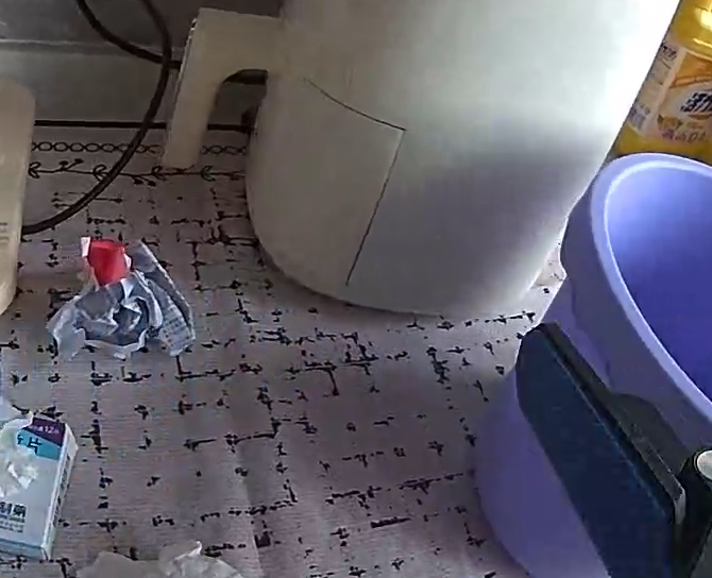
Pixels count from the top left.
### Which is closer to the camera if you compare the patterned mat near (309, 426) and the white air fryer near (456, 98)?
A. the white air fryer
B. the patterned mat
A.

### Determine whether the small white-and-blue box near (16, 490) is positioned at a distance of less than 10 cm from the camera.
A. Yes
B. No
B.

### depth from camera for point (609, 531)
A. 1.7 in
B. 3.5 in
B.

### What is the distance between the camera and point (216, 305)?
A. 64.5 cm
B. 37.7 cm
B.

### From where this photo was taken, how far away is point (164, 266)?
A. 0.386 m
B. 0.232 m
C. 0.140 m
A.

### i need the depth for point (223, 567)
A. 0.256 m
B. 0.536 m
A.

